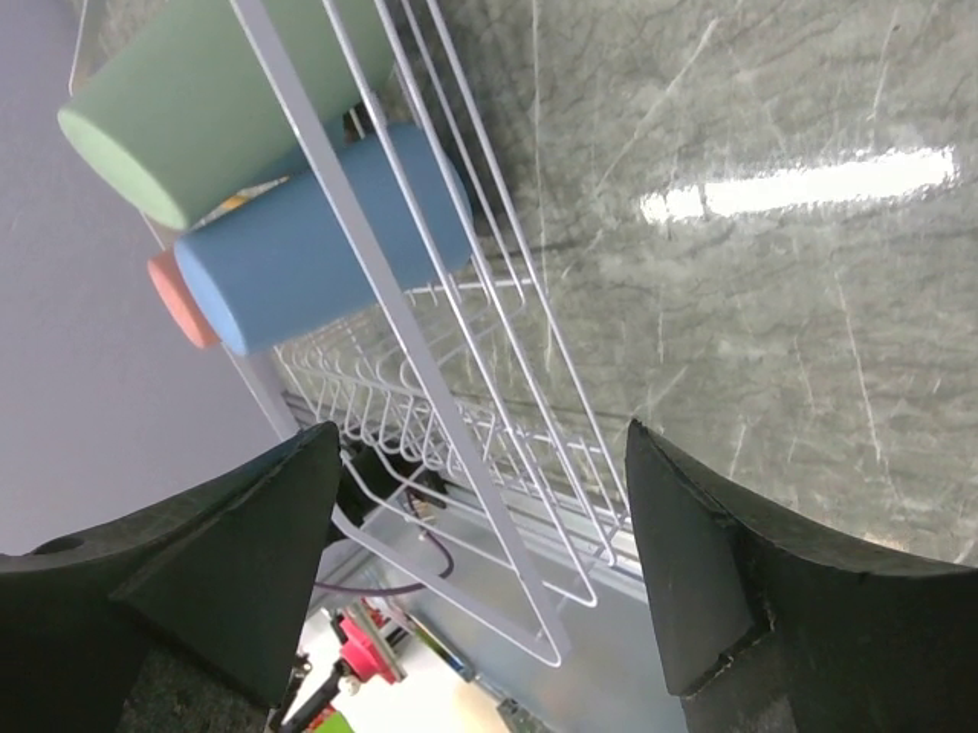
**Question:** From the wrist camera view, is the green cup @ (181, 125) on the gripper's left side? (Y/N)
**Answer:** Y

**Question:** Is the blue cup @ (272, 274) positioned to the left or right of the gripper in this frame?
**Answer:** left

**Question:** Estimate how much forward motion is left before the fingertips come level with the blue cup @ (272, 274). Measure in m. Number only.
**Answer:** 0.116

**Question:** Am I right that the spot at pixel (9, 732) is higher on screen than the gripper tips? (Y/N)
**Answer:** N

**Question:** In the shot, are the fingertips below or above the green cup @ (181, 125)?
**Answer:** below

